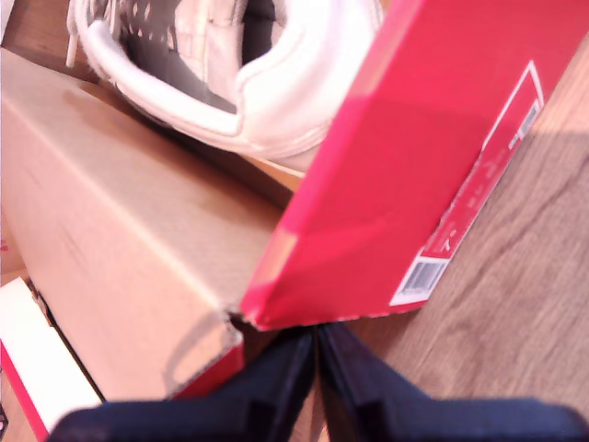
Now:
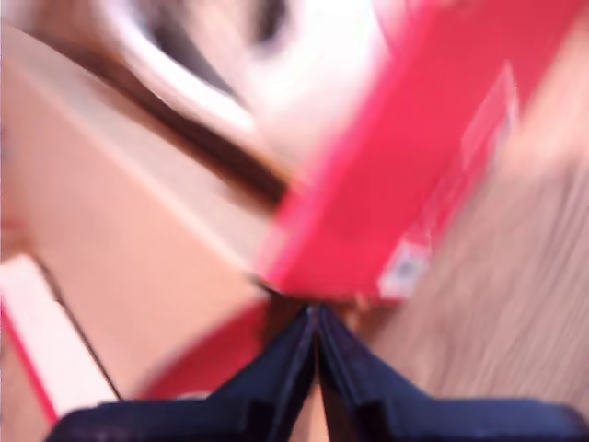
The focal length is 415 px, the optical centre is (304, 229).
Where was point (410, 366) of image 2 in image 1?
[434, 372]
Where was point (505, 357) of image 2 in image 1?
[540, 364]
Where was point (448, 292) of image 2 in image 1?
[475, 292]
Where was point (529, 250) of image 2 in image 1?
[566, 247]
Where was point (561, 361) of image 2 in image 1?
out of view
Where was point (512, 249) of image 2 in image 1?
[546, 245]
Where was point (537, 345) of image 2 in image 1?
[575, 351]
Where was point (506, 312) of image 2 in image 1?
[540, 315]
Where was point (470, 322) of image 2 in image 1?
[500, 326]
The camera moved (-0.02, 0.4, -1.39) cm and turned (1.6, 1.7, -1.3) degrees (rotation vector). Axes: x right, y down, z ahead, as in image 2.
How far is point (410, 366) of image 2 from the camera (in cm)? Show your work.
Same point in image 1: (434, 372)
Lens distortion: small
With the camera's turn undone = (434, 372) rotated by (-1.6, -1.7, 1.3) degrees = (418, 387)
Parallax in y = 387 - 366 = 21 px
Pixels from centre = 387 - 229 = 158 px
Depth = (focal length * move down - pixels from centre * move ahead) / parallax = (415 * 0.4 - 158 * (-1.39)) / 21 = (166 - (-219.62)) / 21 = 385.62 / 21 = 18.4 cm
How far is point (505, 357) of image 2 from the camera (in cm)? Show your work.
Same point in image 1: (540, 364)
Lens distortion: small
With the camera's turn undone = (540, 364) rotated by (-1.6, -1.7, 1.3) degrees = (523, 380)
Parallax in y = 380 - 357 = 23 px
Pixels from centre = 380 - 229 = 151 px
Depth = (focal length * move down - pixels from centre * move ahead) / parallax = (415 * 0.4 - 151 * (-1.39)) / 23 = (166 - (-209.89)) / 23 = 375.89 / 23 = 16.3 cm
